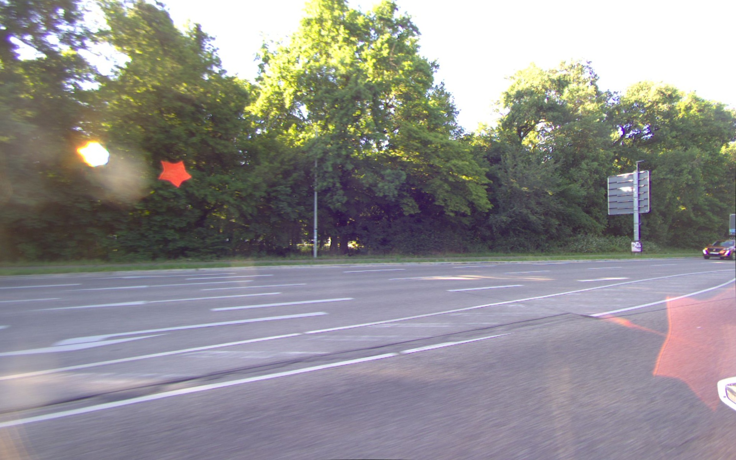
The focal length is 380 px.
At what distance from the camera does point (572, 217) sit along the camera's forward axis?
33018mm

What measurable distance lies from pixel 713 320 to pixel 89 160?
2330 centimetres

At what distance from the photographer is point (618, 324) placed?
20.9 feet

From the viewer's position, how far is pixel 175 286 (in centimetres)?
1015

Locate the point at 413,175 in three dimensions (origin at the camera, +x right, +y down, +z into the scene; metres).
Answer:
(2.91, -3.71, 25.51)

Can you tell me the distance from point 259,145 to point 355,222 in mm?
8197

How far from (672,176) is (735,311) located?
134 ft

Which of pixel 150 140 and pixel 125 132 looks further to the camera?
pixel 150 140

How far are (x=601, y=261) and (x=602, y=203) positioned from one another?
1936cm

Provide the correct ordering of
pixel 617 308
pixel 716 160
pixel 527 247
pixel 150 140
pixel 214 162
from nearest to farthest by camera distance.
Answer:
1. pixel 617 308
2. pixel 150 140
3. pixel 214 162
4. pixel 527 247
5. pixel 716 160

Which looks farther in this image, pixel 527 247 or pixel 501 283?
pixel 527 247

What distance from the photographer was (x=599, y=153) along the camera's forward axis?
114ft

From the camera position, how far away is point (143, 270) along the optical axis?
1446 cm

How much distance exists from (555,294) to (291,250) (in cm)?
1964

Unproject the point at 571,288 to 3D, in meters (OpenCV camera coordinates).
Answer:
(5.64, 1.51, 10.60)

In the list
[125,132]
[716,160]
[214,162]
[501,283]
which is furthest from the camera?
[716,160]

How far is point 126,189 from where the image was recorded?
1864 centimetres

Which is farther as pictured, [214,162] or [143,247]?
[214,162]

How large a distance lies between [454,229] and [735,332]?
72.8ft

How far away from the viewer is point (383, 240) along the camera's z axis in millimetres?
26862

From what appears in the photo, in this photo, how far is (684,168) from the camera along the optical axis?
1447 inches

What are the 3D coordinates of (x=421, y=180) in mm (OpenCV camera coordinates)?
(3381, -3369, 25439)

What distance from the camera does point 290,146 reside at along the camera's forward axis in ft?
75.9
